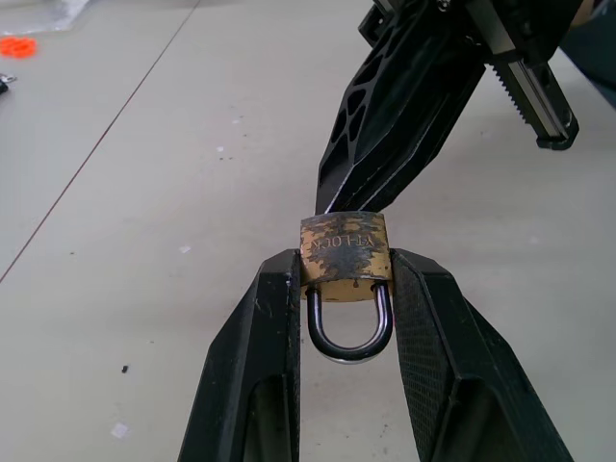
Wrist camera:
Q: Is it point (382, 153) or point (414, 341) that's farther from the camera?
A: point (382, 153)
Q: From the camera, how far is point (233, 183)? Roughly is fine.
A: 24 centimetres
Q: What is the depth value of point (435, 89)? Roughly is fine.
A: 11 centimetres
Q: Which sits further from the lens, point (107, 257) or point (335, 212)?
A: point (107, 257)
Q: How far would I have to move to get from point (233, 183) to point (414, 341) in a straight line? Roughly is fine.
A: 19 centimetres
Q: Is point (91, 124) less than 60 centimetres out from the lens?
A: yes
Q: How far is point (107, 257) away from point (382, 153)? Roughly is fine.
A: 17 centimetres
